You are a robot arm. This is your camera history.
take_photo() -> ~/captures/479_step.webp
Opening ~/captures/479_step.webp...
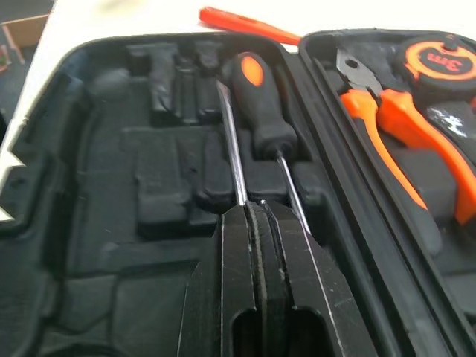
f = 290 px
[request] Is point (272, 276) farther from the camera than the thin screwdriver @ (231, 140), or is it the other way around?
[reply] the thin screwdriver @ (231, 140)
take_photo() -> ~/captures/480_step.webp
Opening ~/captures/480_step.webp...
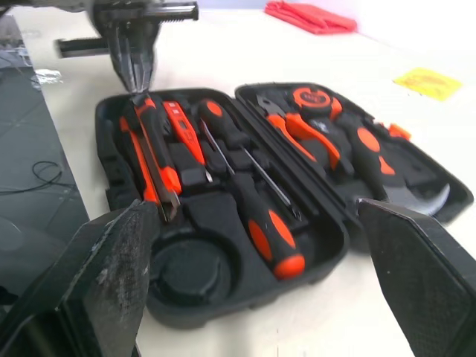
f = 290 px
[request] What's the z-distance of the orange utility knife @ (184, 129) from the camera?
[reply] 0.27m
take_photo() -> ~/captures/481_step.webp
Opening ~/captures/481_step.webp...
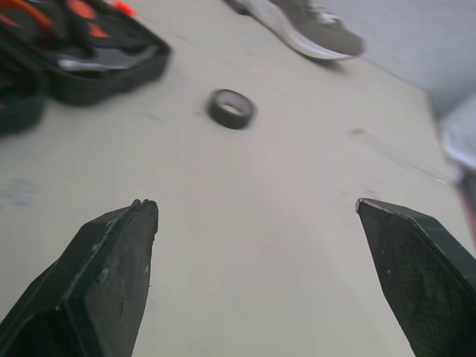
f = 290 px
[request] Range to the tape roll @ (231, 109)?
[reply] 0.27m
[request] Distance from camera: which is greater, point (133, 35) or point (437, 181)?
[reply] point (437, 181)
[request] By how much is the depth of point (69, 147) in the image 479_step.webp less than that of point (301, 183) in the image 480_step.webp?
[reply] 0.08m
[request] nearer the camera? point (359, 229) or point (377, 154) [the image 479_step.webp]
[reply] point (359, 229)
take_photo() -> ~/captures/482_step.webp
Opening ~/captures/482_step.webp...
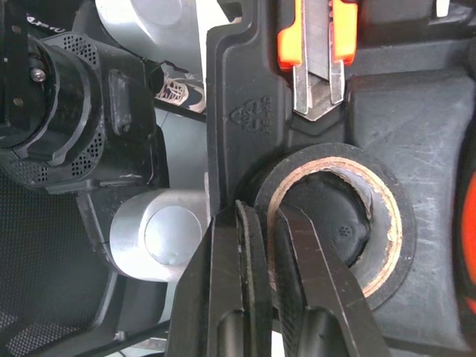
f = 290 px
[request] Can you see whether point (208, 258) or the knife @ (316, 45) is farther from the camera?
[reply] the knife @ (316, 45)
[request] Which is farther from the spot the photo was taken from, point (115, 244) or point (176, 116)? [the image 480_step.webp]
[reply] point (176, 116)
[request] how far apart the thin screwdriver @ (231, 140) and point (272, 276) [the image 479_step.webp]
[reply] 0.09m
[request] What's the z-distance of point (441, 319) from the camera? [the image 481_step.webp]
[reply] 0.06m
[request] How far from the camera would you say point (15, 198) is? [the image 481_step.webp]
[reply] 0.16m
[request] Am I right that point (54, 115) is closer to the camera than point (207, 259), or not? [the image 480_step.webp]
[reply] no
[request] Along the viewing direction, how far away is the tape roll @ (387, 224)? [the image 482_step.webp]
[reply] 0.10m
